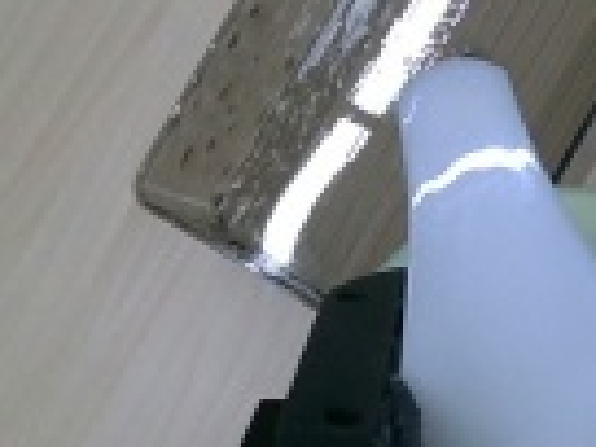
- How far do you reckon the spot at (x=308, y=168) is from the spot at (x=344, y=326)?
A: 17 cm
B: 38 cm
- B
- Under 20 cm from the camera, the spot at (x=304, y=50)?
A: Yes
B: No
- B
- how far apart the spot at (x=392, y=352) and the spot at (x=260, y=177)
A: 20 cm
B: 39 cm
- B
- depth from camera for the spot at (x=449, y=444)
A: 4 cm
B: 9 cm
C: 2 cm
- B
